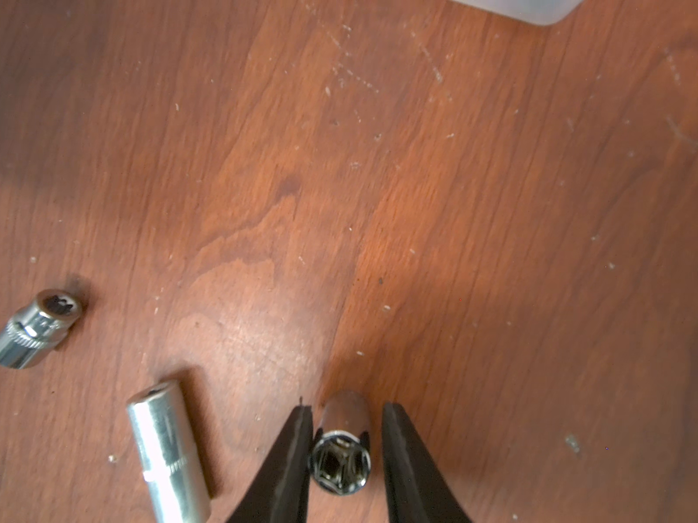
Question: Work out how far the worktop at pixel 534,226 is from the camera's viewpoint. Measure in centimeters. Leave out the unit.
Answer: 9.9

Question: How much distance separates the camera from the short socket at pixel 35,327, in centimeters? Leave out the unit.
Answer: 10.7

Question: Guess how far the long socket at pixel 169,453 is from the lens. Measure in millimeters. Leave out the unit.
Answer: 103

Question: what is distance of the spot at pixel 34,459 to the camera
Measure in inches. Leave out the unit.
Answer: 5.0

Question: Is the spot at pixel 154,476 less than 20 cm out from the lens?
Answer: Yep

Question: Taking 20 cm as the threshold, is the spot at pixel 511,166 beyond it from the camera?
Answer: Nope

